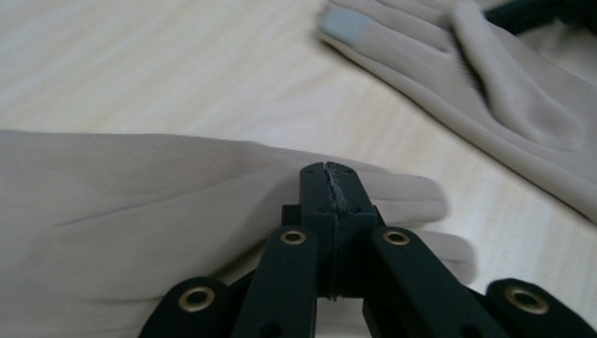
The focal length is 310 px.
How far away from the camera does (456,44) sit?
0.602 ft

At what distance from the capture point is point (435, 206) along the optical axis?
0.484ft

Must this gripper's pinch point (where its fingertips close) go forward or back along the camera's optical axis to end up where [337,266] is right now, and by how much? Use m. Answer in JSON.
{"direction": "back", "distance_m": 0.035}

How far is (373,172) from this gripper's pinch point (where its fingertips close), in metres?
0.048

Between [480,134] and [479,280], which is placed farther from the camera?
[480,134]

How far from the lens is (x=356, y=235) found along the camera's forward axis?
0.078 meters

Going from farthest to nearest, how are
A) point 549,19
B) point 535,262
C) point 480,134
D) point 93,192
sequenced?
point 549,19 → point 480,134 → point 535,262 → point 93,192

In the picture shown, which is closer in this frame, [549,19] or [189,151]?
[189,151]

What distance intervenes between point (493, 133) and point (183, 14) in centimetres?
19.7

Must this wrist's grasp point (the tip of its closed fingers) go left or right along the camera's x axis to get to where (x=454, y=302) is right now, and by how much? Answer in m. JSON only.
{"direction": "right", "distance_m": 0.017}

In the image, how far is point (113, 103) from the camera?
6.16 inches

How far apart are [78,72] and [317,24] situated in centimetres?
14.4

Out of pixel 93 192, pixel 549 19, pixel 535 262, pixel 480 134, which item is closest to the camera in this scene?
pixel 93 192

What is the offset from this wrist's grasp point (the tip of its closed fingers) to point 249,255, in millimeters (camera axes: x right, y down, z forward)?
(-28, 25, 1)

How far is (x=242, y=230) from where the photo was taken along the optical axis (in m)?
0.114

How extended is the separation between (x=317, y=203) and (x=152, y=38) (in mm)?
159

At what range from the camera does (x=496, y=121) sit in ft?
0.557

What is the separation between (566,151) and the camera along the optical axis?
0.173 metres

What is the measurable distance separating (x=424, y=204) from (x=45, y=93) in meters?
0.197

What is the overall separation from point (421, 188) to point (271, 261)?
4.37 inches

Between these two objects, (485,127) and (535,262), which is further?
(485,127)

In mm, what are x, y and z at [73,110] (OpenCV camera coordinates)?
(-113, -29, 152)

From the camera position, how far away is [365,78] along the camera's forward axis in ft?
0.609

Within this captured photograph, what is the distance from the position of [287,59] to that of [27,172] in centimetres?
13.8

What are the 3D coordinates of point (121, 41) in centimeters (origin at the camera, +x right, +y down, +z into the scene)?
(-10.3, -7.4, 17.6)

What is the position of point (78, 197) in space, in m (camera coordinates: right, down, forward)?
(-0.086, 0.011, 0.118)

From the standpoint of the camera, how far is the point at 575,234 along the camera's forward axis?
153mm
